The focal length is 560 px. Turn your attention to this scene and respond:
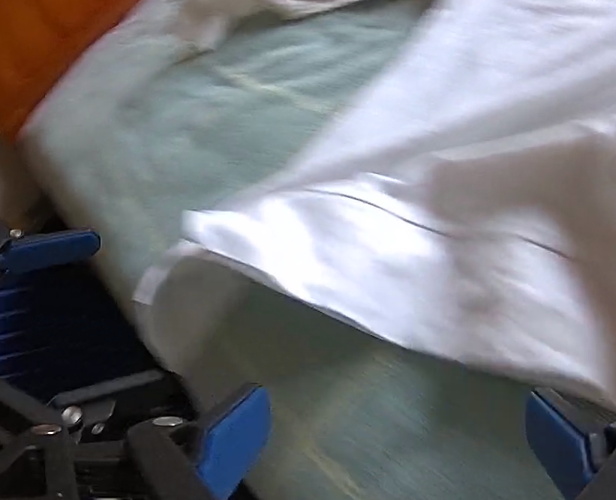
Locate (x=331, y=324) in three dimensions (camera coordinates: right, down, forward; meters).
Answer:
(0.011, 0.035, 0.261)

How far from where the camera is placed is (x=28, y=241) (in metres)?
0.279

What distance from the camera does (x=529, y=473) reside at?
0.555 ft

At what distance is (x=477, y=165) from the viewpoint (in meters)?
0.245

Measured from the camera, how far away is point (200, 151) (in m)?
0.448

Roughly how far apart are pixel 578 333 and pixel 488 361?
1.41 inches

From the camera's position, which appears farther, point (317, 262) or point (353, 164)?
point (353, 164)

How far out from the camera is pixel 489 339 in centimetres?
20.1

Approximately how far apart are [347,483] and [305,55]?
1.186ft

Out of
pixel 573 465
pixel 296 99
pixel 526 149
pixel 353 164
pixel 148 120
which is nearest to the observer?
pixel 573 465

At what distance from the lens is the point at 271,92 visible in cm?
44.4

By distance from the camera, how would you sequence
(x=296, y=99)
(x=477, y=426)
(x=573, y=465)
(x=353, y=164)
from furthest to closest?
(x=296, y=99)
(x=353, y=164)
(x=477, y=426)
(x=573, y=465)

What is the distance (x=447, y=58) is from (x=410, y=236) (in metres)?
0.158

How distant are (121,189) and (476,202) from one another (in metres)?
0.363

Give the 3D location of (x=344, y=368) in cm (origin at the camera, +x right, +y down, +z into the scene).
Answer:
(1.5, 5.2, 24.3)

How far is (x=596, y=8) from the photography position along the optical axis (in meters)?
0.297

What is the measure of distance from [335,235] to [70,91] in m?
0.873

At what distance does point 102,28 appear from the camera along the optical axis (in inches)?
43.73

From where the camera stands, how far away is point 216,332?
12.02 inches

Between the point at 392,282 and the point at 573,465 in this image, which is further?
the point at 392,282

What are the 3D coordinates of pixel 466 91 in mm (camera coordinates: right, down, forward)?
(91, -95, 312)

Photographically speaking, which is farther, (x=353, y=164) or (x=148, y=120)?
(x=148, y=120)

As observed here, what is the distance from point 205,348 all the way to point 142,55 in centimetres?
60.3
